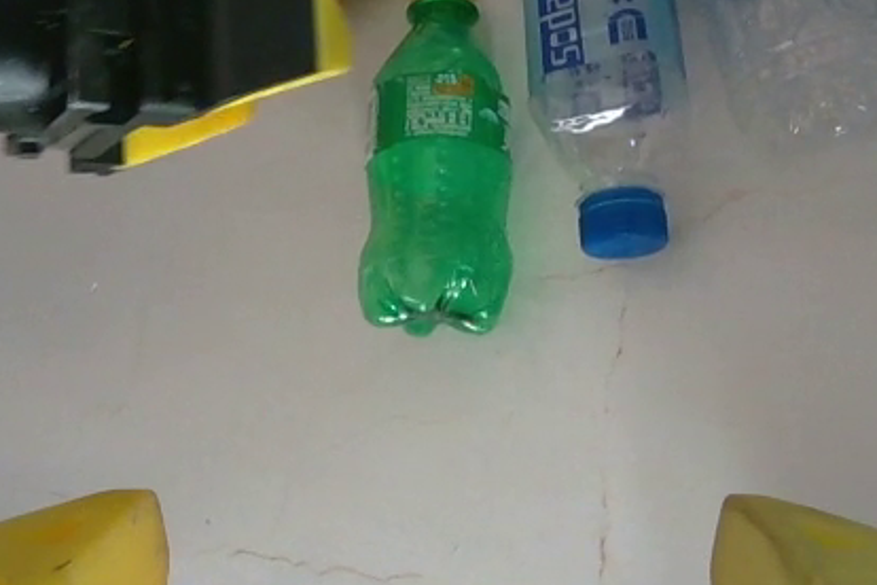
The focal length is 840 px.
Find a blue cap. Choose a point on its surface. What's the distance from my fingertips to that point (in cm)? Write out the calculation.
Where the fingertips would meet: at (440, 533), depth ≈ 9.4 cm
Blue cap: at (623, 223), depth ≈ 29.7 cm
Forward = object depth − fingertip depth = 29.7 − 9.4 = 20.3 cm
Right of the fingertips ≈ 6.8 cm
Down from the fingertips ≈ -3.8 cm
Total distance = √(forward² + right² + down²) = √(20.3² + 6.8² + (-3.8)²) = 21.7 cm
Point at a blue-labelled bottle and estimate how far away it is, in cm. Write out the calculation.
Pixel: (604, 39)
Edges: (527, 66), (678, 44)
Size in pixels = √((678 − 527)² + (66 − 44)²) = 153 px
Real size ≈ 5.6 cm
Distance = focal length × real size / size in pixels = 840 × 5.6 / 153 = 30.7 cm
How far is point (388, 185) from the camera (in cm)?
33.1
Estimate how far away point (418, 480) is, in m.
0.351
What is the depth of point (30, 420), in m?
0.465
